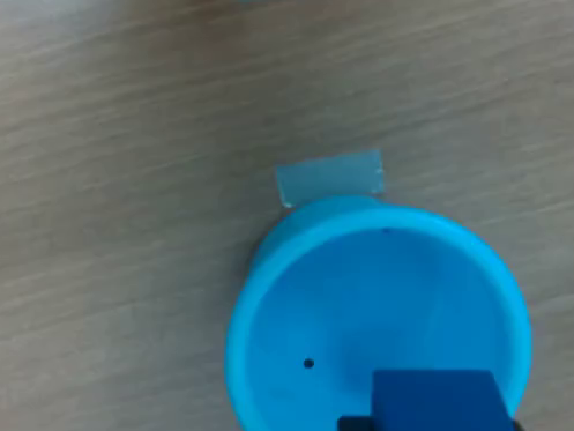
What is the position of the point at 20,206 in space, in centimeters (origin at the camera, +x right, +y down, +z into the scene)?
(-10.7, -0.4, 28.4)

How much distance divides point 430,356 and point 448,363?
0.043ft

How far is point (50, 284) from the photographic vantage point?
0.291 meters

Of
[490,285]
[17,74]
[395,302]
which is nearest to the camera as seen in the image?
[490,285]

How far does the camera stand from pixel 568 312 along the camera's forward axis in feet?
1.022

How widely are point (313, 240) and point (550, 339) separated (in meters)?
0.149

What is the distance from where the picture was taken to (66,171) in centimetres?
28.3

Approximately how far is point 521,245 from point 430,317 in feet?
0.168

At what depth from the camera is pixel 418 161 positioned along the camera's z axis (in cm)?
29.3

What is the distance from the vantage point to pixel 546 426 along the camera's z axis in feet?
1.056

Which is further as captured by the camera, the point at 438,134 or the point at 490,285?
the point at 438,134

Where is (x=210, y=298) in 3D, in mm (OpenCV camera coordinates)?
(-32, 35, 298)

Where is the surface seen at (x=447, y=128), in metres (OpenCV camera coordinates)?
(0.066, -0.036, 0.291)

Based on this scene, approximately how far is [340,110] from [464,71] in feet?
0.173

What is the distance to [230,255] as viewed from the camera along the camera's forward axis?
29.5 cm

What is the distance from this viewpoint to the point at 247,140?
0.286m

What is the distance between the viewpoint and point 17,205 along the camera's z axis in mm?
284

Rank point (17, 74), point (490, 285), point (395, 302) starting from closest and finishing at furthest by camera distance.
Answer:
point (490, 285) < point (17, 74) < point (395, 302)

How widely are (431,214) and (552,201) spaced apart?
0.102 m

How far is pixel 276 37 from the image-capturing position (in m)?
0.279

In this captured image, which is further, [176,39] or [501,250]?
[501,250]

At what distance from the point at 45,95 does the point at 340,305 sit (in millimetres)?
145
